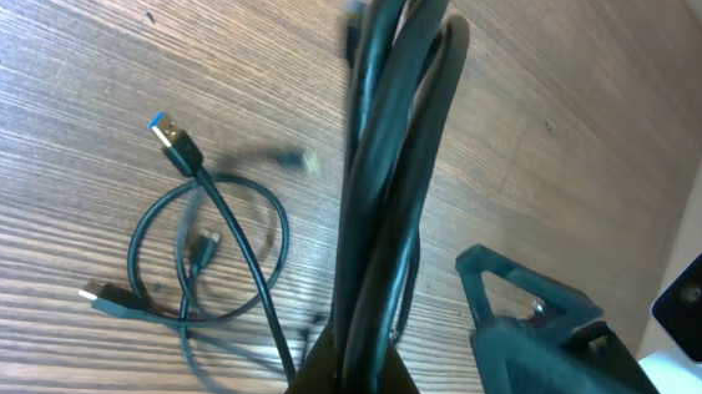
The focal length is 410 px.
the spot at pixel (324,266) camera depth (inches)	14.0
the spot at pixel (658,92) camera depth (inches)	23.5
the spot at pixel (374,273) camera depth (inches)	2.6
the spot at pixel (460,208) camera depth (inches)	16.8
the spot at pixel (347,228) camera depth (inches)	2.8
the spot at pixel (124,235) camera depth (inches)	10.8
